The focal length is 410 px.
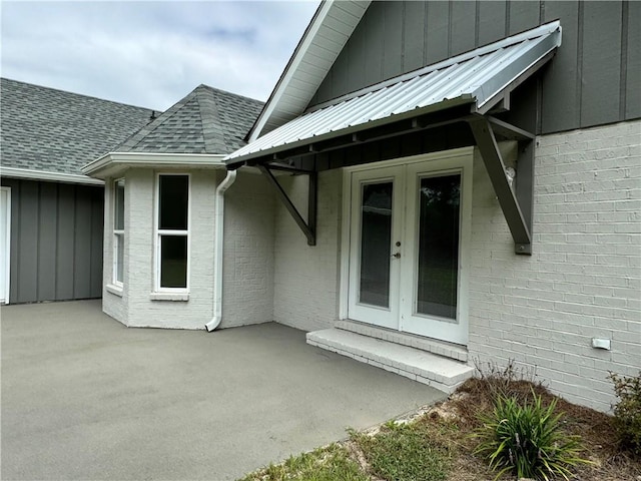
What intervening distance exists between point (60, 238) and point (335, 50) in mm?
7001

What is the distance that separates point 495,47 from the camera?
13.9ft

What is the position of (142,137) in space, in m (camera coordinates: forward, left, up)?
(6.77, 2.95, 1.70)

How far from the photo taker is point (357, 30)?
5.81m

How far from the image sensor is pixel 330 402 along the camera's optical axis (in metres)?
3.72

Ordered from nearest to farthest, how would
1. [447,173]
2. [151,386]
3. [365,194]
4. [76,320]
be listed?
[151,386], [447,173], [365,194], [76,320]

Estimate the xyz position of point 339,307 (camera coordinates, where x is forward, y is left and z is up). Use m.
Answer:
(6.04, -0.27, -0.99)

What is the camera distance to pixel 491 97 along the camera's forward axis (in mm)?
3137

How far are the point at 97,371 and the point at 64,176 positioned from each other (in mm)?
5514

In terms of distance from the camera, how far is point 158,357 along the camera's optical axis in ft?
16.4

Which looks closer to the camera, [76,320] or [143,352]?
[143,352]

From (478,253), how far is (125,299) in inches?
213

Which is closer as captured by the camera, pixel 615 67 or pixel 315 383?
pixel 615 67

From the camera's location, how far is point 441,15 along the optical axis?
480 centimetres

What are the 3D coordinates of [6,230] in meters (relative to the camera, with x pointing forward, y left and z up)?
(8.22, 6.32, 0.19)

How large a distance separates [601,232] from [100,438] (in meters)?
4.30

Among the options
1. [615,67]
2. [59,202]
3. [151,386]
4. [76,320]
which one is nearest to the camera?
[615,67]

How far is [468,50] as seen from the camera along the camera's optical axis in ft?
14.9

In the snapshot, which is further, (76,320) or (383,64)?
(76,320)

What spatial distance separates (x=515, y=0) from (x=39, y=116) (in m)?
10.5

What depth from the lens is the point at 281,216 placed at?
7113mm

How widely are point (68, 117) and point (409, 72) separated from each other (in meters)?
9.35

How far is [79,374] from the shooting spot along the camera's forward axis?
14.2ft
